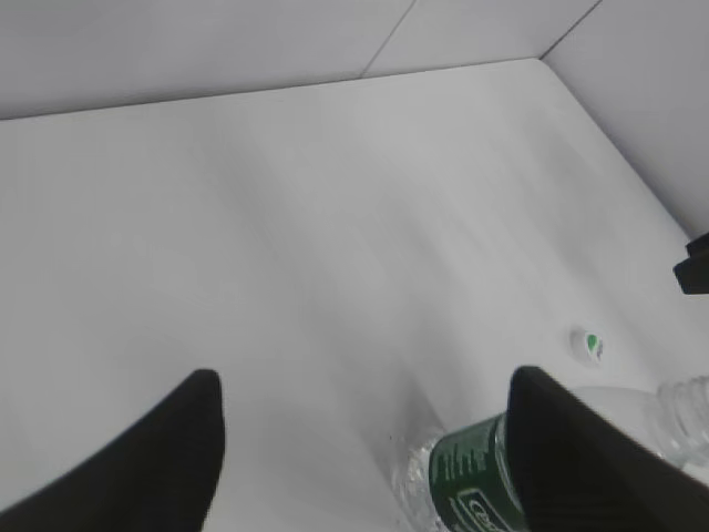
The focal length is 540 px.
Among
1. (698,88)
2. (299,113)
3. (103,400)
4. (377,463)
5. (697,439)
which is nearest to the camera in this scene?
(697,439)

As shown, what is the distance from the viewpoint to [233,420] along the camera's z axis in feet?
0.932

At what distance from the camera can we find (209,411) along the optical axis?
108 mm

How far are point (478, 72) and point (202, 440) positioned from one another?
0.625m

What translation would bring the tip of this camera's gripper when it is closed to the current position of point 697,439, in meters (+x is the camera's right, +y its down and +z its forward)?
(0.129, 0.038, 0.091)

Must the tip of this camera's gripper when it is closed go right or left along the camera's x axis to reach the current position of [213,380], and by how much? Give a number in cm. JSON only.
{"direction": "left", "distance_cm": 3.1}

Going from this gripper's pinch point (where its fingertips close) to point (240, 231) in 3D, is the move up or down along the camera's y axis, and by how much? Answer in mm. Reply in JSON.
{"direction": "up", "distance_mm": 46}

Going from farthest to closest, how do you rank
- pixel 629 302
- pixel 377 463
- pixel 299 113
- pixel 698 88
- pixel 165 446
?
pixel 698 88 → pixel 629 302 → pixel 299 113 → pixel 377 463 → pixel 165 446

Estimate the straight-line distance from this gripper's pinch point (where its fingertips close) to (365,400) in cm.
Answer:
22.0

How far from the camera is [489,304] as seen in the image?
1.460ft

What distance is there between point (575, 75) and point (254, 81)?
0.552 metres

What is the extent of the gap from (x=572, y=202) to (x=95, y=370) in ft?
1.699

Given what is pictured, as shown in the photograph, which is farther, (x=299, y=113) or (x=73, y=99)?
(x=299, y=113)

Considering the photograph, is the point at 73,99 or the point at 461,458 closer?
the point at 461,458

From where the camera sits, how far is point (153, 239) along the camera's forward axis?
311 millimetres

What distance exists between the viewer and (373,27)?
449mm

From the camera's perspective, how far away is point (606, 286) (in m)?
0.559

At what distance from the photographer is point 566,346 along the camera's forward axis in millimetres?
472

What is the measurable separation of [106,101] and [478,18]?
0.378 m

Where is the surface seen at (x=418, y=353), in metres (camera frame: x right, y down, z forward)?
(0.044, 0.073, 0.377)

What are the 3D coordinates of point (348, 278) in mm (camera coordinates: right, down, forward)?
(-4, 22, 375)

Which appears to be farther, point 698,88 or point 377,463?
point 698,88

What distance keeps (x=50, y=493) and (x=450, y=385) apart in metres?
0.329

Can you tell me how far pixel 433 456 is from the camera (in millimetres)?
302

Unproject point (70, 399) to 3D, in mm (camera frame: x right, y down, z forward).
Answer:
(-129, 69, 250)

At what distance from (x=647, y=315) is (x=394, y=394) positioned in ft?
1.178

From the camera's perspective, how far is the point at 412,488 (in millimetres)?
308
